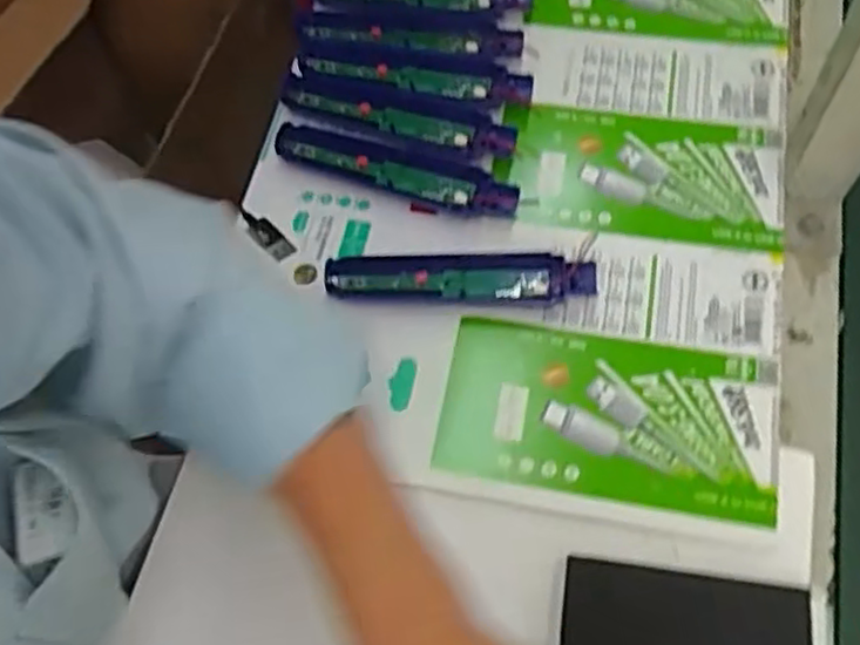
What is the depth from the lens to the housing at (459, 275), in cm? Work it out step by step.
Edges: (323, 277), (596, 277)
Actual size across the line of sight ≈ 17.5 cm
Apparent size = 596 - 323 = 273 px
Focal length ≈ 830 px
Distance = focal length · actual size / apparent size = 830 · 17.5 / 273 = 53.2 cm
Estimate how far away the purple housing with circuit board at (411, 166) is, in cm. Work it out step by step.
Edges: (275, 135), (518, 206)
Actual size across the line of sight ≈ 17.2 cm
Apparent size = √((518 - 275)² + (206 - 135)²) = 253 px
Distance = focal length · actual size / apparent size = 830 · 17.2 / 253 = 56.4 cm
